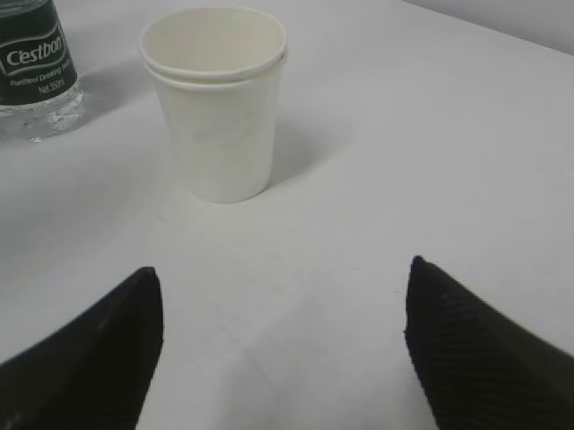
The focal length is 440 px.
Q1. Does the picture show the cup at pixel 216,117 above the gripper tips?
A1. Yes.

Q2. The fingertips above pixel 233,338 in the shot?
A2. Yes.

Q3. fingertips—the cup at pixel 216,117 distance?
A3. 0.11 m.

